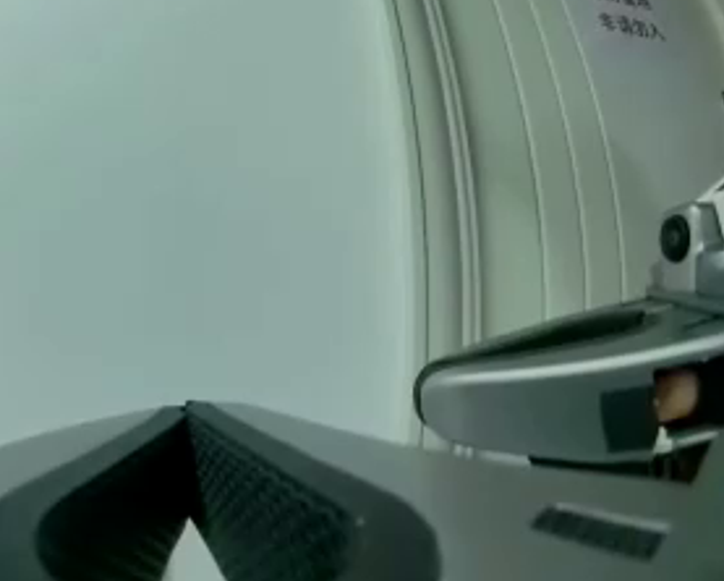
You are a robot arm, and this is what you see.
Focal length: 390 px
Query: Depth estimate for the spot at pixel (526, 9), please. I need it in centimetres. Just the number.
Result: 71.9
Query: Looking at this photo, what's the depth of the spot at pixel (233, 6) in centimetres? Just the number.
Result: 56.7
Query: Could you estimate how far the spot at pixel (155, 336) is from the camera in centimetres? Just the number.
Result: 54.1
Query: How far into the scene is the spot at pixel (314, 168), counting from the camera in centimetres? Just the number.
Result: 59.1
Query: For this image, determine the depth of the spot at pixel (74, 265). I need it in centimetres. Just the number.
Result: 51.1
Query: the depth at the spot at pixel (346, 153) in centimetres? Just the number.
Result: 60.1
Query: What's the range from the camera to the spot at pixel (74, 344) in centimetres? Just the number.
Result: 51.3
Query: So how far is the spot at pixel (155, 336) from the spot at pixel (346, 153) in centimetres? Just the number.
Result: 40.8
